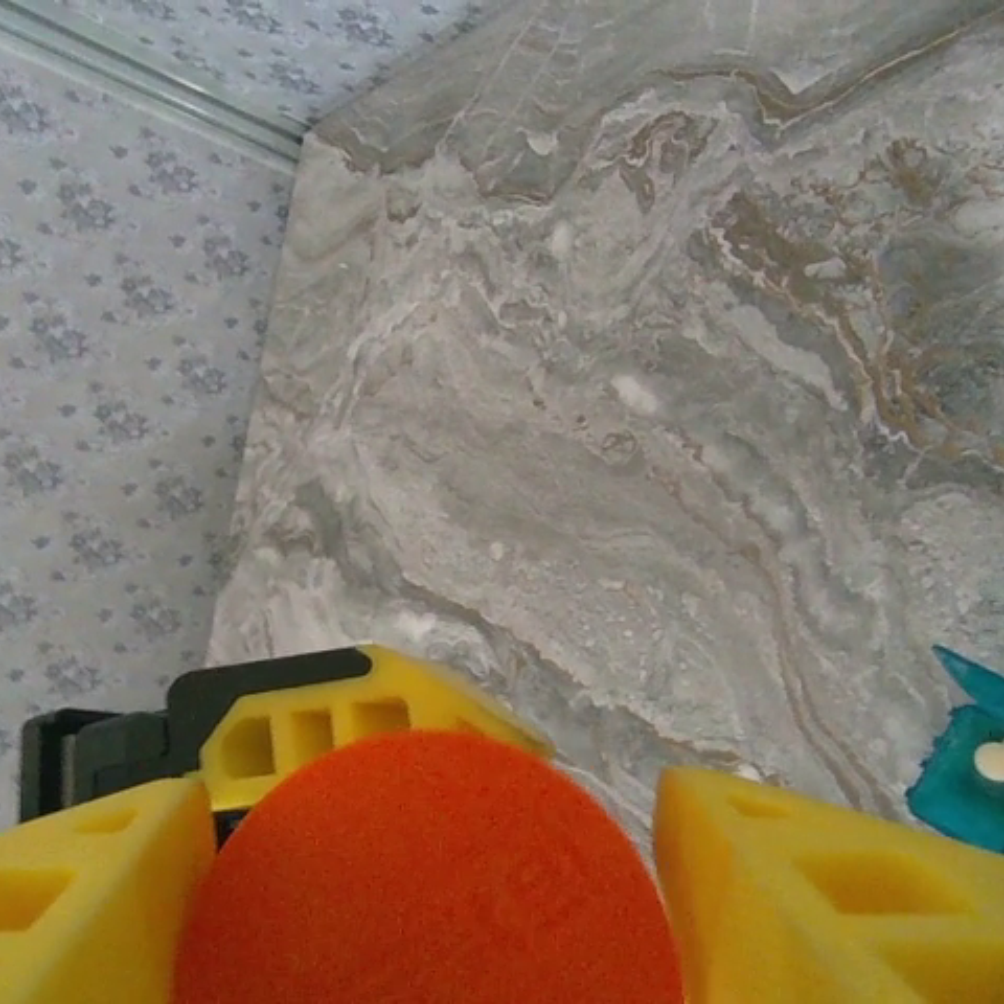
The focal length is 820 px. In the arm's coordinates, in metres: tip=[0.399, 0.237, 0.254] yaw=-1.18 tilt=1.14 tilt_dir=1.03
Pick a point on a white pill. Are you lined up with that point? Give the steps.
White pill: pixel (996, 764)
Where the gripper would land if lowered vertically: (434, 812)
Gap right in the picture ≈ -0.018 m (as if seen from straight overhead; perspective puts the point's pixel right of the landing spot)
Gap up in the picture ≈ 0.011 m
Picture right, in the arm's axes = (cos(yaw), sin(yaw)) = (cos(-1.18), sin(-1.18)) = (0.381, -0.925)
Picture up, in the arm's axes = (-sin(yaw), cos(yaw)) = (0.925, 0.381)
Move = gap right * picture right + gap up * picture up = -0.018 * (0.381, -0.925) + 0.011 * (0.925, 0.381) = (0.003, 0.021) m
Target = tip + move = (0.399, 0.237) + (0.003, 0.021) = (0.402, 0.258) m
Length of the move = sqrt(0.003^2 + 0.021^2) = 0.021 m
Lined up (within 0.02 m)? 0.021 >= 0.02, so no
